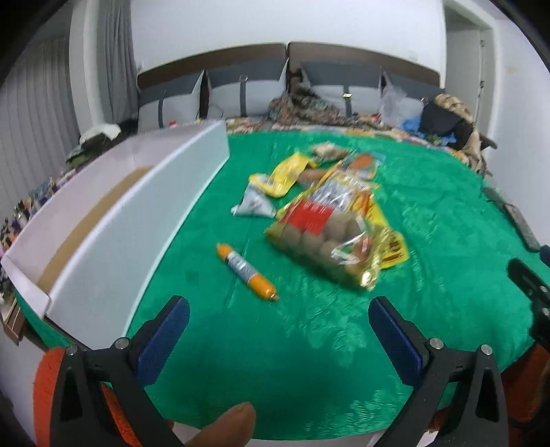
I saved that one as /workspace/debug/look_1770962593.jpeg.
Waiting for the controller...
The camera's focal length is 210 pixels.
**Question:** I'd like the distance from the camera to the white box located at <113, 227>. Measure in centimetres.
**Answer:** ~16.4 cm.

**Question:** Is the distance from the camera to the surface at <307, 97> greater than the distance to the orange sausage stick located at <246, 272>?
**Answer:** Yes.

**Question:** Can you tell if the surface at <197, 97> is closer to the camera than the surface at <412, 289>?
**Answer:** No.

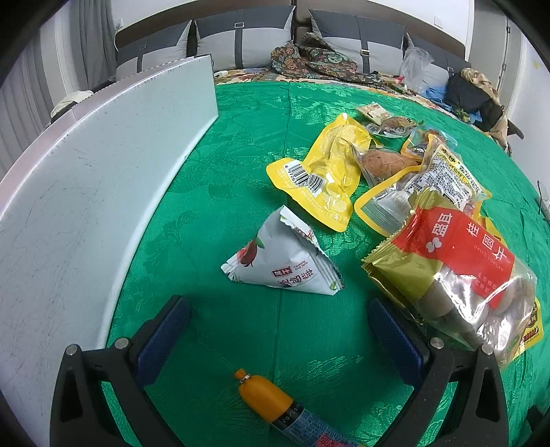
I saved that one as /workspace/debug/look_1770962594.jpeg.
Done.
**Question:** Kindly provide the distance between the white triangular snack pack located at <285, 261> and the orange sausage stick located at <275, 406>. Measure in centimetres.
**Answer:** ~7.0 cm.

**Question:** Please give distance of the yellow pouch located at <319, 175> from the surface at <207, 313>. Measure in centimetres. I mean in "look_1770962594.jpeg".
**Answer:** ~12.0 cm.

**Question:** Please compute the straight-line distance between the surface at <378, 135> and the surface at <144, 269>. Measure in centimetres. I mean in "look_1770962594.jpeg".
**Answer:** ~28.4 cm.

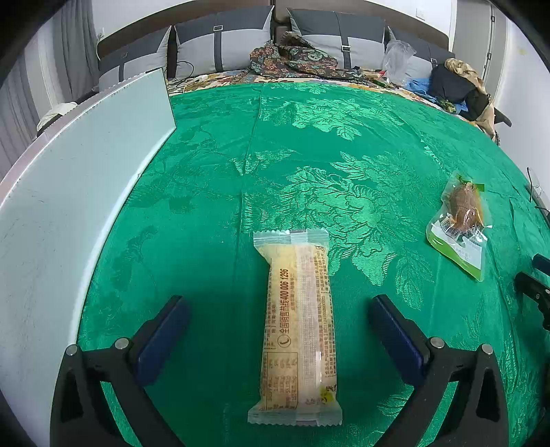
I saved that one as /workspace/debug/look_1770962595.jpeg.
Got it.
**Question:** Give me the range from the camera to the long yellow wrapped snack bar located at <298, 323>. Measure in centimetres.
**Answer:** ~9.1 cm.

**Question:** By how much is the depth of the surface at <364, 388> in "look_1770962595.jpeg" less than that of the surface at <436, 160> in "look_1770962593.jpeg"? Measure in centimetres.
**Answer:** 42.6 cm.

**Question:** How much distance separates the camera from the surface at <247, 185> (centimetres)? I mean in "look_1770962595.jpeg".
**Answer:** ~17.1 cm.

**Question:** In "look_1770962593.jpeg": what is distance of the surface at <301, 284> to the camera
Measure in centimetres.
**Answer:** ~22.0 cm.

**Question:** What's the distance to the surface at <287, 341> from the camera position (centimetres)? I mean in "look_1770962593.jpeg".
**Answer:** ~17.4 cm.

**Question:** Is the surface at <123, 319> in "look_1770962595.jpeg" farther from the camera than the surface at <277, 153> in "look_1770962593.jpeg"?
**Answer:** No.

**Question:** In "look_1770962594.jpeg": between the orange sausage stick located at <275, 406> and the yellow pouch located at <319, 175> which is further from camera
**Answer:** The yellow pouch.

